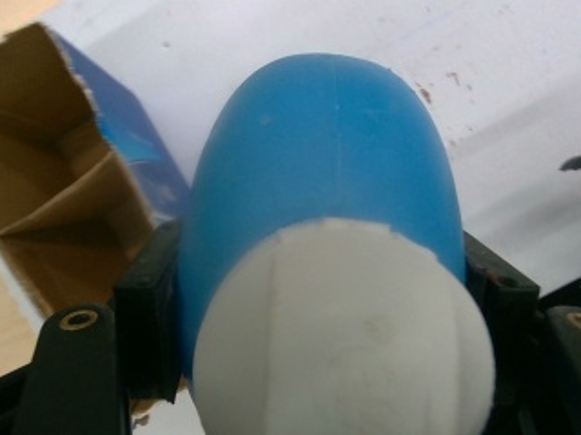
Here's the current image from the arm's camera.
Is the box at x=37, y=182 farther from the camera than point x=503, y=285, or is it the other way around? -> box at x=37, y=182
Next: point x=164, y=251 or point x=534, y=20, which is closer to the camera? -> point x=164, y=251
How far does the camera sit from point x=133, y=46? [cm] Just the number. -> 36.8
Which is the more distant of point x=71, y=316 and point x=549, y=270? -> point x=549, y=270
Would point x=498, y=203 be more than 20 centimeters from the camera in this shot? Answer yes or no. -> yes
